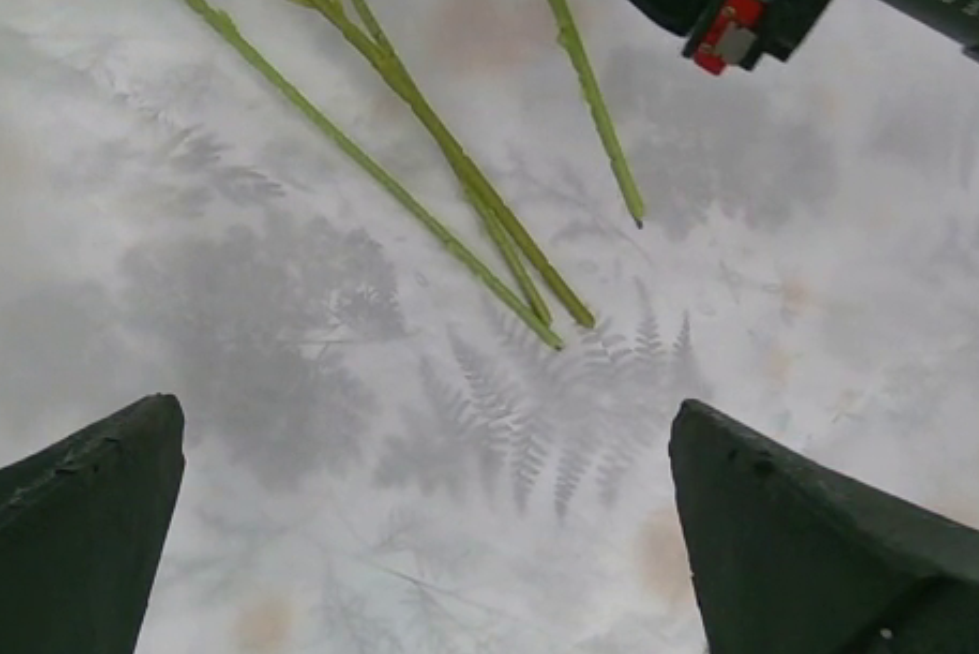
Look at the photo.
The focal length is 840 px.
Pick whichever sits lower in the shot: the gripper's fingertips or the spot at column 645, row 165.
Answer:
the gripper's fingertips
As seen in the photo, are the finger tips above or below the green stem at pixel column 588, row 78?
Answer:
below
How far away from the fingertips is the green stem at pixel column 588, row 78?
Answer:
10.0 inches
